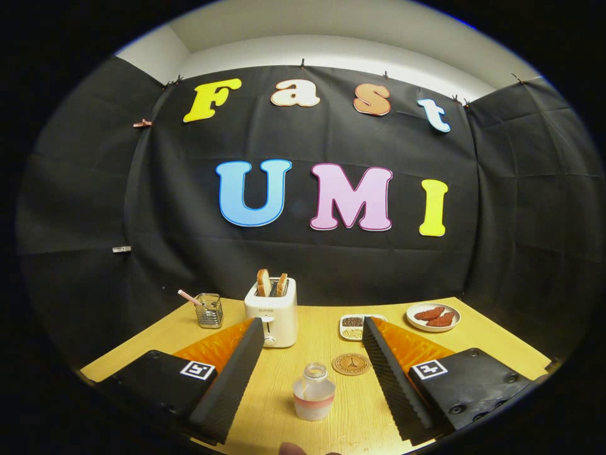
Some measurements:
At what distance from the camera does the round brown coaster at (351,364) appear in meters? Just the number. 0.378
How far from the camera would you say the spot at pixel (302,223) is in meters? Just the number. 0.818
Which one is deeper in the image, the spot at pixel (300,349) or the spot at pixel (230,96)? spot at pixel (230,96)
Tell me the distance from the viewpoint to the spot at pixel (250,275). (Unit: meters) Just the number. 0.812
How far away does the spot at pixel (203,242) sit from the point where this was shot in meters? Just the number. 0.793
